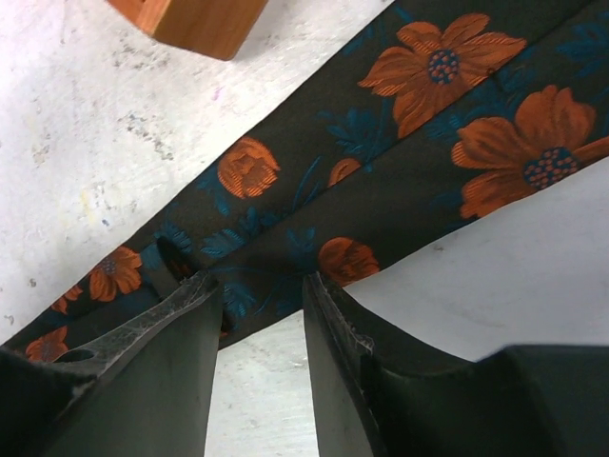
* **distance from camera to the spot at column 511, row 392:** 3.3 cm
* **estimated depth of the spot at column 538, row 429:** 3.1 cm
* **the spot at column 573, row 318 z-depth:** 13.9 cm
* **3D dist the spot at column 393, row 213 to the spot at column 154, row 293:** 11.3 cm
